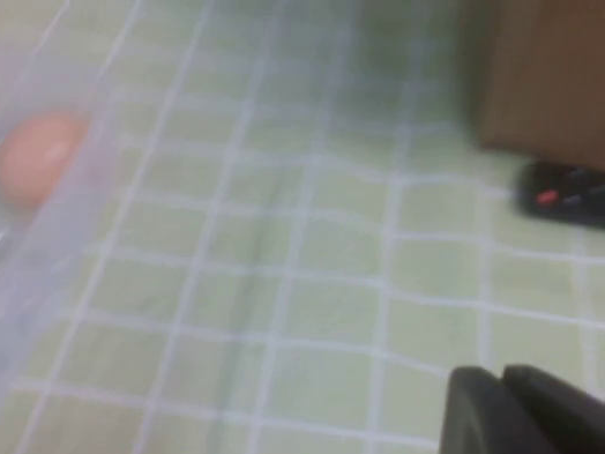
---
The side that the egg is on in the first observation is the left.
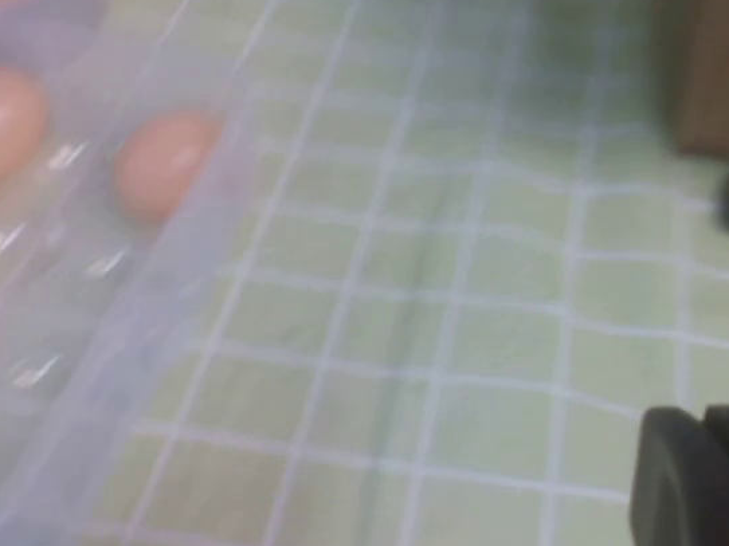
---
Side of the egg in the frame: left.
